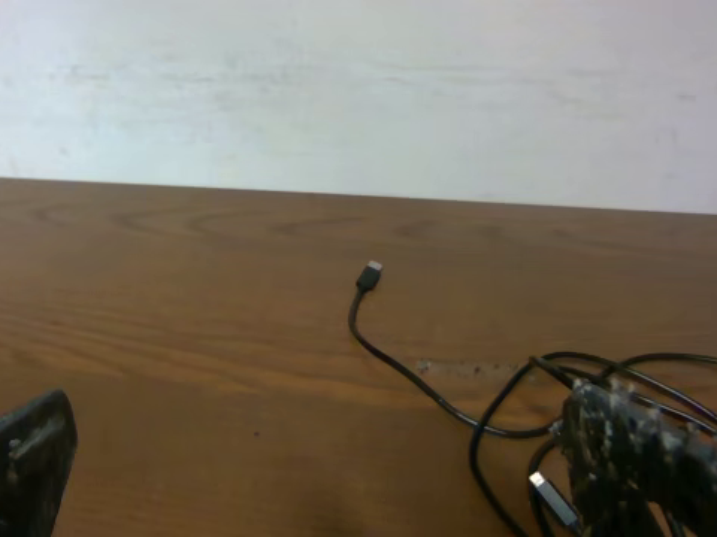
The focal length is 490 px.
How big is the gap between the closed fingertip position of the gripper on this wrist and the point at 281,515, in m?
0.19

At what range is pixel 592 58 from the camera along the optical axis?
1.697ft

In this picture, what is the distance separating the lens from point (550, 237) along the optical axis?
1.745 ft

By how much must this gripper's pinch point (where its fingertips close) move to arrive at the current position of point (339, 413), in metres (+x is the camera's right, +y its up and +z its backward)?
(-0.003, -0.060, -0.220)

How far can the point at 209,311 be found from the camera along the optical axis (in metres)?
0.40

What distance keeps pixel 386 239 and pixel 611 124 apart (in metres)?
0.28

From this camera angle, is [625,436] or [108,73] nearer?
[625,436]

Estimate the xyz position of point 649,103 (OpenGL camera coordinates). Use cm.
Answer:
(30.2, 17.3, -53.6)

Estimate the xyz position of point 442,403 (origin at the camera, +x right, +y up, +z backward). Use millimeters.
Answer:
(55, -89, -327)

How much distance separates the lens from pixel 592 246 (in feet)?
1.70

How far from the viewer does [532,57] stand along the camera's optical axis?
0.52m

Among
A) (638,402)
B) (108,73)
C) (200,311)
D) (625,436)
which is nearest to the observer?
(625,436)

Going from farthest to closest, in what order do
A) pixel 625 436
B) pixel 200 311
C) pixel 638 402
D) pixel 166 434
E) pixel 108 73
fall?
pixel 108 73 > pixel 200 311 > pixel 638 402 > pixel 166 434 > pixel 625 436

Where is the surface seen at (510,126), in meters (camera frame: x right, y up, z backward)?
(0.166, 0.158, -0.554)

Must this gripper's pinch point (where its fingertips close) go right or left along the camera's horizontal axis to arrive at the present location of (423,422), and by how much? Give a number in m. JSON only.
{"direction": "right", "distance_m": 0.050}

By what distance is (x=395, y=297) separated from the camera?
43.0 centimetres

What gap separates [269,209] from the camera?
0.57m

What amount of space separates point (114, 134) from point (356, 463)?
0.52 metres

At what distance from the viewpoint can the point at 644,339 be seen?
39.5 cm

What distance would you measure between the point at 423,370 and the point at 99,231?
0.39m

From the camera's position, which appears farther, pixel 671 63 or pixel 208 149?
pixel 208 149

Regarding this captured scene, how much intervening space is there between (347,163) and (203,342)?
1.006 feet

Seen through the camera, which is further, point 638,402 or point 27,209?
point 27,209

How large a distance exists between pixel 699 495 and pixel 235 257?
0.44 meters

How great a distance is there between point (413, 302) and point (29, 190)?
1.769 feet

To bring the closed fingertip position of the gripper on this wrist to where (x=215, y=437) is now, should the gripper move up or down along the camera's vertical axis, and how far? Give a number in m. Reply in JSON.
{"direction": "down", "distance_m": 0.070}

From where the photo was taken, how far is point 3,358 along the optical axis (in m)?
0.34
